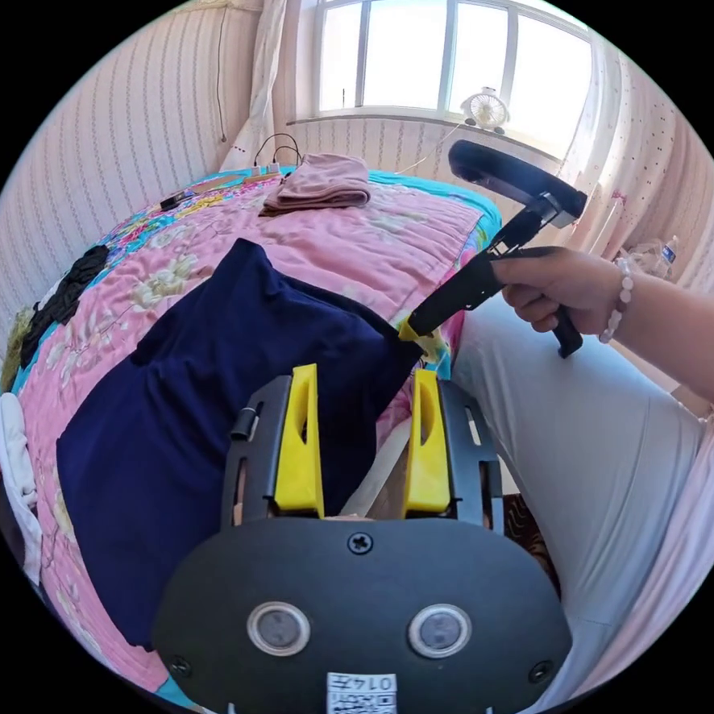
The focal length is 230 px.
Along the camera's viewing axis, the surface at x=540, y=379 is 20.8 cm out.
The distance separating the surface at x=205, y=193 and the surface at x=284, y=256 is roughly 110.1 cm.
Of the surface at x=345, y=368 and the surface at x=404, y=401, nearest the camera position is the surface at x=345, y=368.
